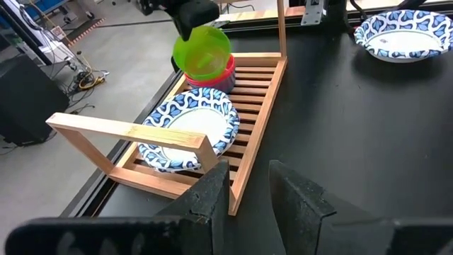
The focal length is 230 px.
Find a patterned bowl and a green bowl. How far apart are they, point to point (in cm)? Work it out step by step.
Patterned bowl: pixel (405, 35), depth: about 51.3 cm
Green bowl: pixel (202, 53), depth: about 47.4 cm
Gap across the image: about 45.8 cm
Depth gap = 51.3 - 47.4 = 3.9 cm
Distance = sqrt(gap across the image^2 + depth gap^2) = sqrt(45.8^2 + 3.9^2) = 46.0 cm
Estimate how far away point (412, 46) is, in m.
0.488
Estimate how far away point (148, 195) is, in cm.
40.2
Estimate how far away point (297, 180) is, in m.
0.081
